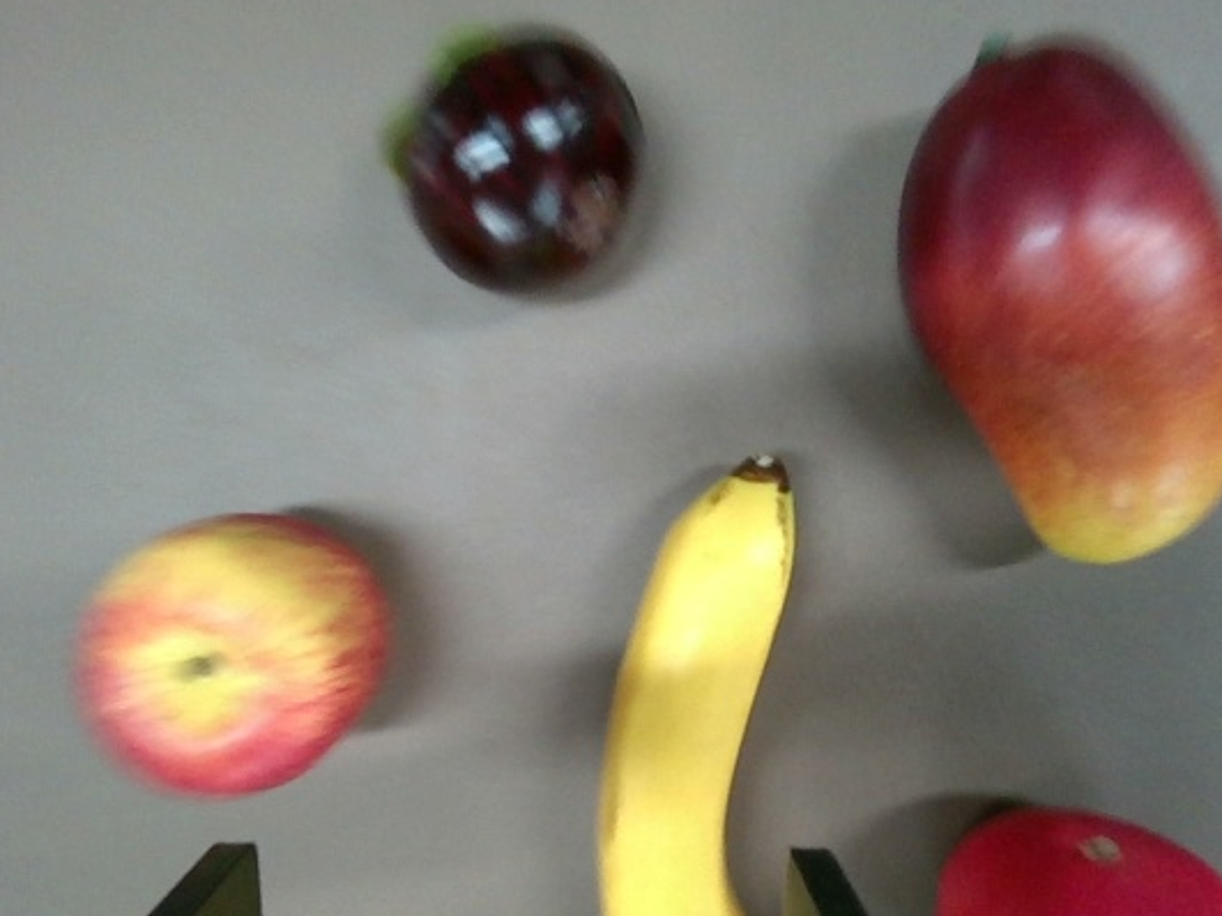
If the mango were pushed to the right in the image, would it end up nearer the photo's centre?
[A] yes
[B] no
B
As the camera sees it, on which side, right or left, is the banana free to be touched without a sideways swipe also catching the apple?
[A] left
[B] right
B
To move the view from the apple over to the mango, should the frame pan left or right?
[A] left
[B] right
B
